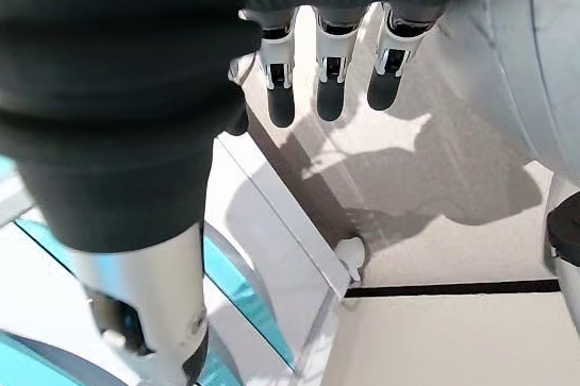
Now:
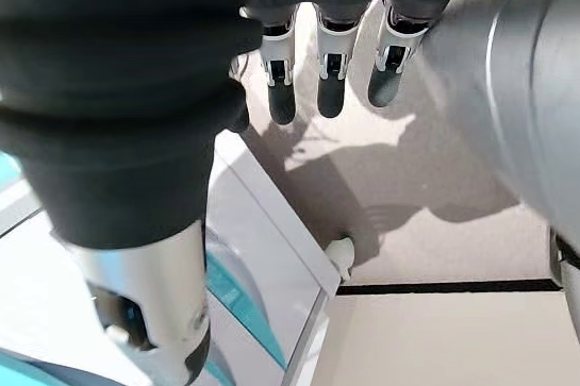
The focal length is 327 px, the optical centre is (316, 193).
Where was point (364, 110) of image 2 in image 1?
[375, 110]
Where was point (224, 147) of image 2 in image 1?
[234, 147]
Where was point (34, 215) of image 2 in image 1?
hidden
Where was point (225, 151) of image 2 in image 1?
[235, 151]
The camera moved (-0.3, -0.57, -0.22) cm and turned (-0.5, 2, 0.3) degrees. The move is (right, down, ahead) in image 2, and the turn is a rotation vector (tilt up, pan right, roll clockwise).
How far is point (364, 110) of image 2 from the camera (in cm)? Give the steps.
Same point in image 1: (375, 110)
Lens distortion: small
Corrected for the turn = (375, 110) rotated by (0.5, -2, -0.3) degrees = (363, 107)
Disparity in y = 107 − 110 = -3 px, too small to triangulate
Estimated depth ≈ 74.9 cm
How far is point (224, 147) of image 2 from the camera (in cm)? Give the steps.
Same point in image 1: (234, 147)
Lens distortion: small
Corrected for the turn = (234, 147) rotated by (0.5, -2, -0.3) degrees = (221, 144)
Disparity in x = 221 − 224 = -3 px, too small to triangulate
Estimated depth ≈ 62.6 cm
